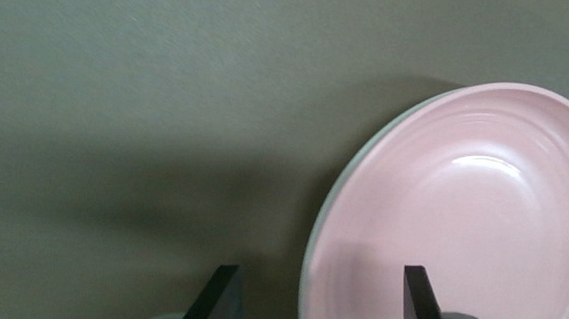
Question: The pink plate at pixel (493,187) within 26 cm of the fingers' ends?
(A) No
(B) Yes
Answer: B

